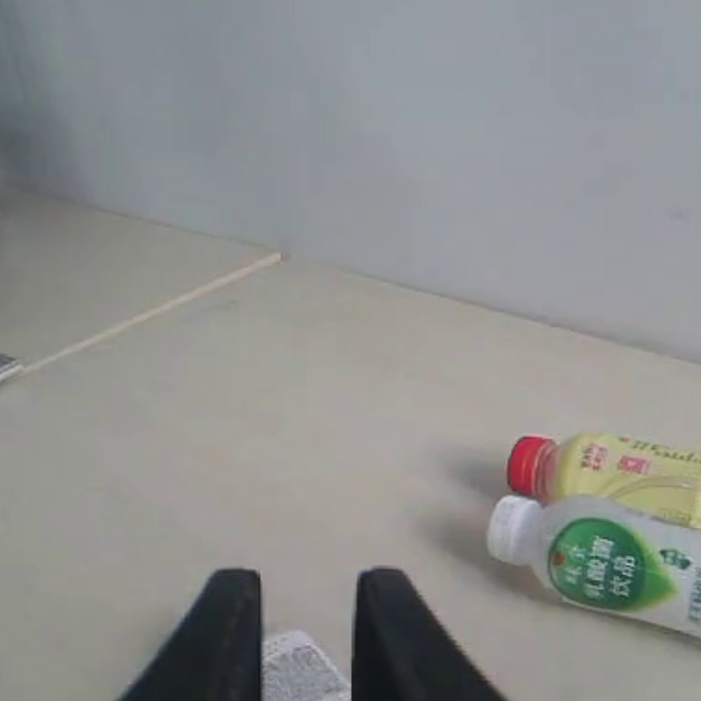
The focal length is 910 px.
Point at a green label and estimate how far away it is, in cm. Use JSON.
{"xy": [601, 566], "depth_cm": 51.3}
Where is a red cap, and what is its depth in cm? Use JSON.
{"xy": [527, 452], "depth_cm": 62.5}
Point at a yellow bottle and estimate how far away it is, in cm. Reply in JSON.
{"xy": [692, 489], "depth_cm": 54.5}
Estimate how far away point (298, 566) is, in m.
0.627
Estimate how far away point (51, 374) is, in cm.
95.5
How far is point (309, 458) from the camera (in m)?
0.743
